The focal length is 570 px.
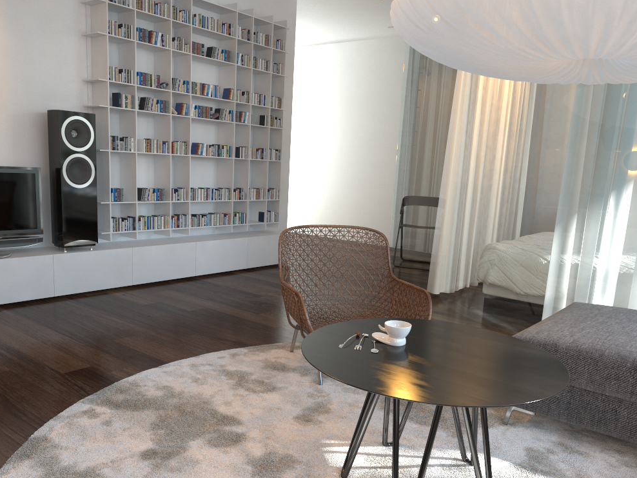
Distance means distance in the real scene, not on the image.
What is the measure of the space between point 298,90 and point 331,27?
4.62ft

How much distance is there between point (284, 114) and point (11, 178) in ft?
9.96

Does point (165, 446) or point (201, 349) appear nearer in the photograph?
point (165, 446)

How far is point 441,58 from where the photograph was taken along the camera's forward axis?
2257 mm

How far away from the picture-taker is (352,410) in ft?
7.99

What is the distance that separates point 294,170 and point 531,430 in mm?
6908

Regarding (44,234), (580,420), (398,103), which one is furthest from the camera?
(398,103)

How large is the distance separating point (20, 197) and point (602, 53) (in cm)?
369

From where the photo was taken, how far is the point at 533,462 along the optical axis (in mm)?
2071

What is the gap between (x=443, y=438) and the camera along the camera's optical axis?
87.5 inches

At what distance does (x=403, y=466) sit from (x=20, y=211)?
3.28m

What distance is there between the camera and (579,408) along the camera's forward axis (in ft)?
7.20

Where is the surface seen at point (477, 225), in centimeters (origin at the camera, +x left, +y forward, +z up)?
(-101, 363, 8)

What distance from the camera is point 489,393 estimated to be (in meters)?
1.52

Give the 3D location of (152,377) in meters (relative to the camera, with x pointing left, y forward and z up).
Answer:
(0.80, 2.71, -0.67)

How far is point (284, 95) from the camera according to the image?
5900 mm

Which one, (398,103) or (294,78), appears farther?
(294,78)

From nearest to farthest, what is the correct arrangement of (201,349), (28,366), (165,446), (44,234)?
(165,446), (28,366), (201,349), (44,234)

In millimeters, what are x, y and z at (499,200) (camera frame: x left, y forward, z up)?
(-1117, 3527, 236)

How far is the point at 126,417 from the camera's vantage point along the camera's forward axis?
2.27 metres

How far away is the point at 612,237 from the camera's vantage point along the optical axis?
314 cm

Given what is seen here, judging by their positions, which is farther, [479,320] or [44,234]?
[44,234]

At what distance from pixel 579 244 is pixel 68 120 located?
11.4 feet
